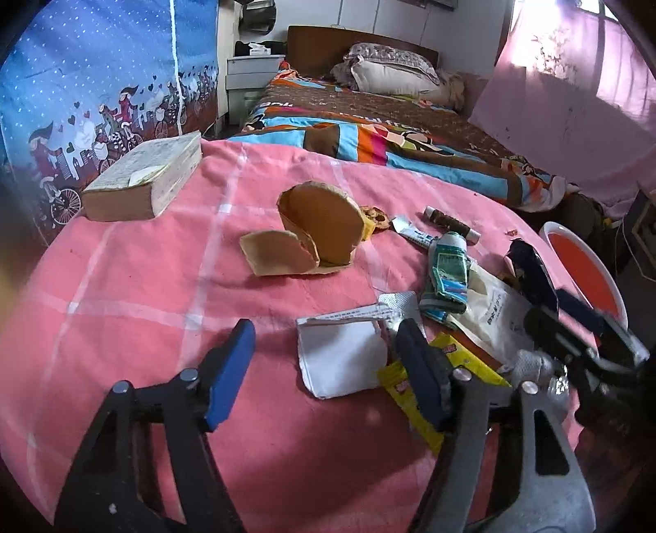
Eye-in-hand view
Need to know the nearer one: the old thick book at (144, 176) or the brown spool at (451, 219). Measured from the camera, the closer of the old thick book at (144, 176) and the brown spool at (451, 219) is the old thick book.
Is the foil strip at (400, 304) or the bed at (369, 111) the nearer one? Checking the foil strip at (400, 304) against the bed at (369, 111), the one with less depth is the foil strip.
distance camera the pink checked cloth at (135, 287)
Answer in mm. The depth of the pink checked cloth at (135, 287) is 121 millimetres.
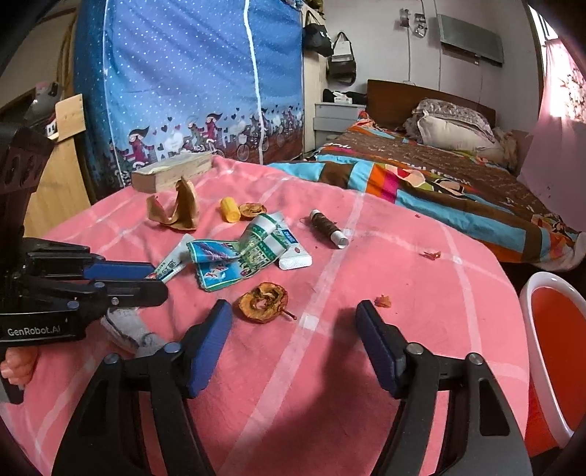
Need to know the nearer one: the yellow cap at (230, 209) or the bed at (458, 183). Measured from the camera, the closer of the yellow cap at (230, 209) and the bed at (458, 183) is the yellow cap.
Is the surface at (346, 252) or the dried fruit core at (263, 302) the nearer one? Checking the surface at (346, 252) against the dried fruit core at (263, 302), the one with less depth is the dried fruit core at (263, 302).
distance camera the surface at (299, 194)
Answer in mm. The depth of the surface at (299, 194) is 259 millimetres.
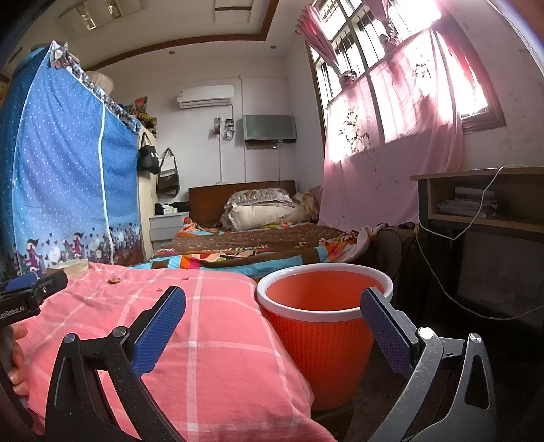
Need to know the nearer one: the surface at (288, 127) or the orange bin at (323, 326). Measured from the camera, the closer of the surface at (288, 127) and the orange bin at (323, 326) is the orange bin at (323, 326).
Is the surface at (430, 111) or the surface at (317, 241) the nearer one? Checking the surface at (430, 111) against the surface at (317, 241), the one with less depth is the surface at (430, 111).
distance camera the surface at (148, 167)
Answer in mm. The depth of the surface at (148, 167) is 1848 millimetres.
